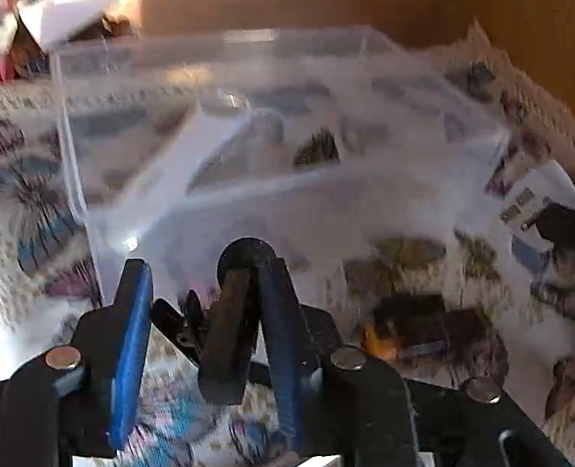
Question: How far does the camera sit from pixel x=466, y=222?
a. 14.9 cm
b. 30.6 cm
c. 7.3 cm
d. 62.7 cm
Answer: b.

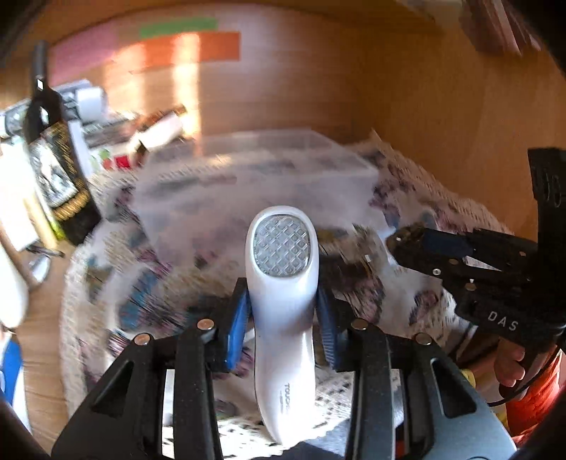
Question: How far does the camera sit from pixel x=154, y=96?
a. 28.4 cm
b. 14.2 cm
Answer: a.

